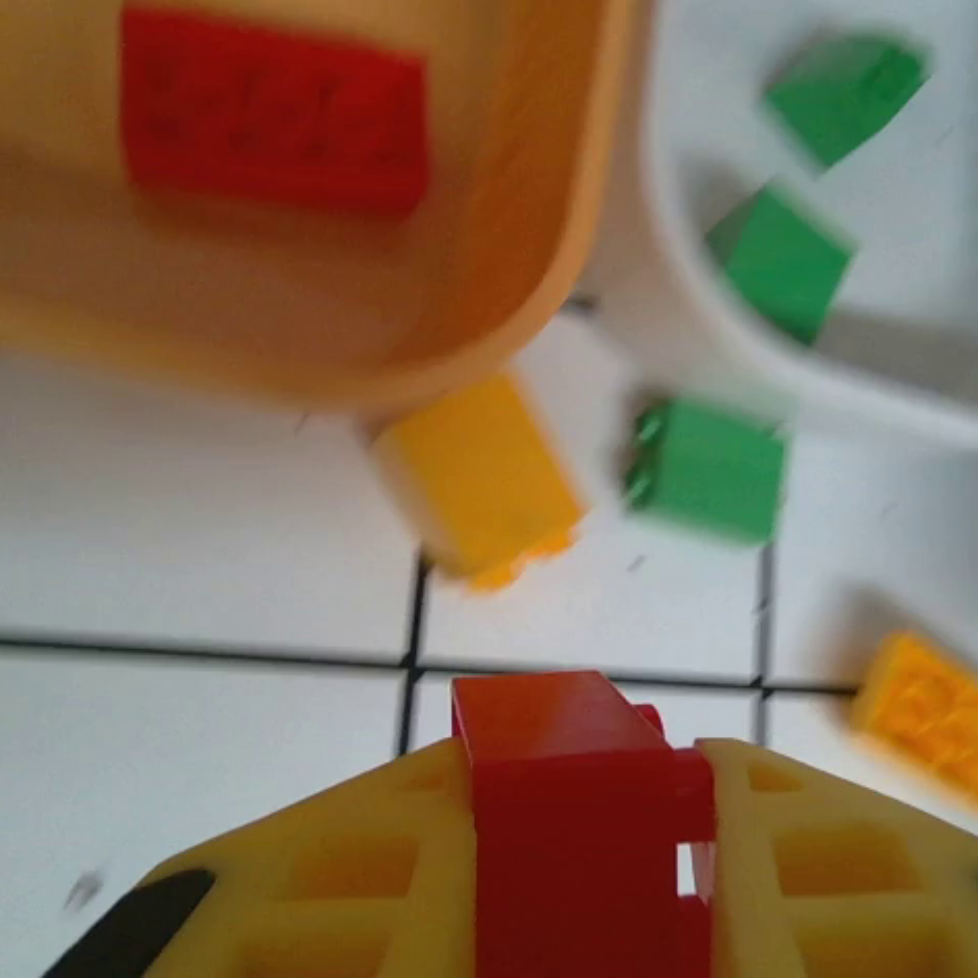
What is the real-world size of the flat red brick at pixel (276, 108) at its longest?
0.063 m
How far off is the held red brick at pixel (572, 761) from whoever took this picture?
0.068 m
Ignore everything else; how wide is the flat red brick at pixel (276, 108)?
0.037 m
